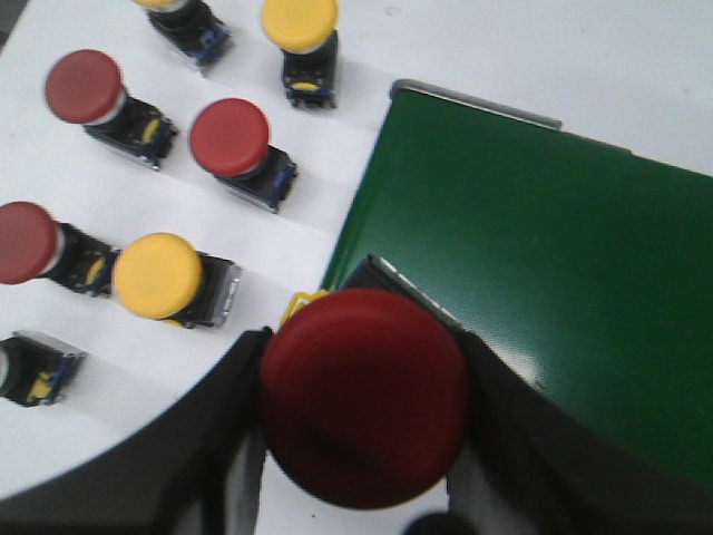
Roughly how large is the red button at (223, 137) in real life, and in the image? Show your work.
True size ≈ 3.6 cm
Opposite edges: (189, 137), (267, 137)
Size in the image = 267 − 189 = 78 px
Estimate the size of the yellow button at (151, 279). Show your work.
True size ≈ 3.8 cm
Opposite edges: (121, 302), (193, 249)
Size in the image = √((193 − 121)² + (302 − 249)²) = 89 px
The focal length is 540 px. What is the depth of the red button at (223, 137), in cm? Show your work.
Depth = focal length × true size / size in the image = 540 × 3.6 / 78 = 24.9 cm
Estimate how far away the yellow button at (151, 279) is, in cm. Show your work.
Depth = focal length × true size / size in the image = 540 × 3.8 / 89 = 23.1 cm
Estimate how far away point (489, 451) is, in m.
0.093
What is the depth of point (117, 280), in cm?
24.3
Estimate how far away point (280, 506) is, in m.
0.289
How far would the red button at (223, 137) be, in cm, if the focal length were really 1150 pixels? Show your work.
Depth = focal length × true size / size in the image = 1150 × 3.6 / 78 = 53.1 cm
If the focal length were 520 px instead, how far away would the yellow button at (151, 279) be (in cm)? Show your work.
Depth = focal length × true size / size in the image = 520 × 3.8 / 89 = 22.2 cm
